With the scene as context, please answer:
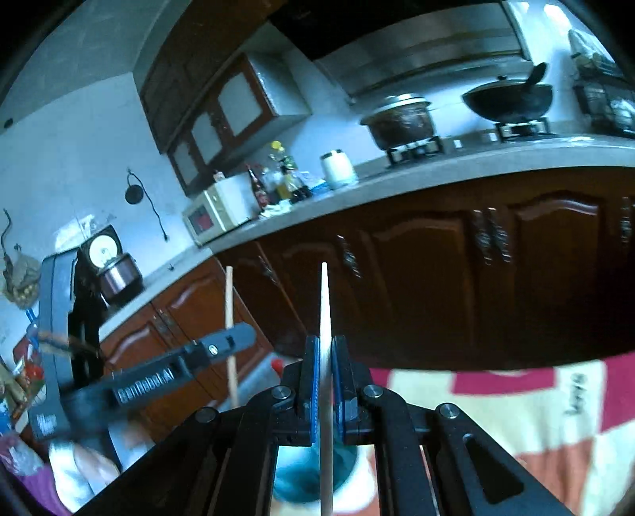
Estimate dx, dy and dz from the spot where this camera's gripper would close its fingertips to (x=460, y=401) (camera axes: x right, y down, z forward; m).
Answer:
(0.188, 0.123, 0.132)

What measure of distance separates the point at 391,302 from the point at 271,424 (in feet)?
2.415

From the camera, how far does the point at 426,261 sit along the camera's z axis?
61.1cm

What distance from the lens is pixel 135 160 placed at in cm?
121.6

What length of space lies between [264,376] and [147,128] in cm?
199.4

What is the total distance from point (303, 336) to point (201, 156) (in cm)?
122.3

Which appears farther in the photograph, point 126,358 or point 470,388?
point 126,358

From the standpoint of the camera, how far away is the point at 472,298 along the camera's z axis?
1.925ft

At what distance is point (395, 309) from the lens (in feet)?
2.514

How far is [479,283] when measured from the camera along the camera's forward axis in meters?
0.552

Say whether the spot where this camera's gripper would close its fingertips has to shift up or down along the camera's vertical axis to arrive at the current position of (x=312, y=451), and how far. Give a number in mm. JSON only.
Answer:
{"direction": "down", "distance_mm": 178}

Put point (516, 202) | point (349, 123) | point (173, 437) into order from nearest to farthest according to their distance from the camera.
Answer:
point (173, 437), point (516, 202), point (349, 123)

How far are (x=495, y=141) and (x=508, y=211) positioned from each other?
23.6cm

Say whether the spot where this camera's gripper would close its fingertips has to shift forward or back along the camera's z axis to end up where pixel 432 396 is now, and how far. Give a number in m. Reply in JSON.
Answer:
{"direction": "forward", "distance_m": 0.160}

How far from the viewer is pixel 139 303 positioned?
86.9 centimetres

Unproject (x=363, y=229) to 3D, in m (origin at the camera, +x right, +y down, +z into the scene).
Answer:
(0.122, -0.146, 0.667)

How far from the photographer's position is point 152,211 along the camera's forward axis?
4.439 ft

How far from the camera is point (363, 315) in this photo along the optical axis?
2.832 ft

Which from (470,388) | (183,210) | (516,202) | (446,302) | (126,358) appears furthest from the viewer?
(183,210)

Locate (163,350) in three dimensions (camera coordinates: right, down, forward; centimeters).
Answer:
(-73.4, 32.3, 95.4)

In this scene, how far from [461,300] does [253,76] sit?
121.8 centimetres

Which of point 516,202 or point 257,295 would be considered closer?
point 516,202

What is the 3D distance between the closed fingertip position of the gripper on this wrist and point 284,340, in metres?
1.229

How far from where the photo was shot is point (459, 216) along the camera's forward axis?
496mm

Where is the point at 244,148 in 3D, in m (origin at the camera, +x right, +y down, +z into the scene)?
(-0.409, -0.731, 1.151)

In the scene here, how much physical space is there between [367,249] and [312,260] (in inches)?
8.69

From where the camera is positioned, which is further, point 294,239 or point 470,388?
point 294,239
